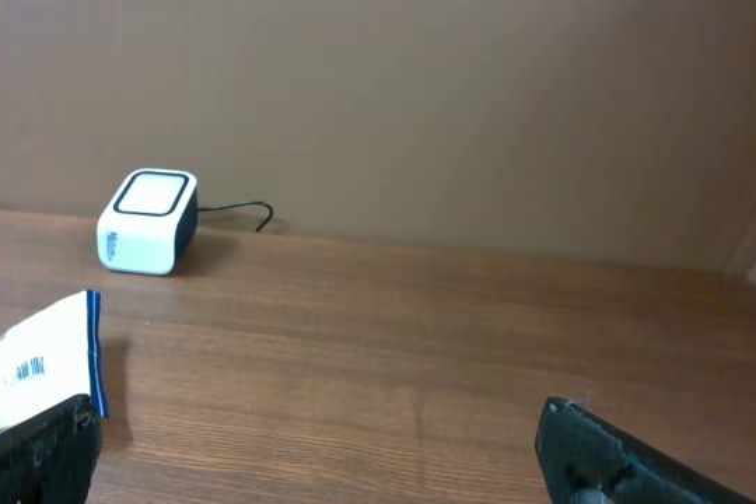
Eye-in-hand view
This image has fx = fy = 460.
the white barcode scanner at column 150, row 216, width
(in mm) I'd put it at 107 mm.
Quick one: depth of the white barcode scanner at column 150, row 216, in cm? That's 50.2 cm.
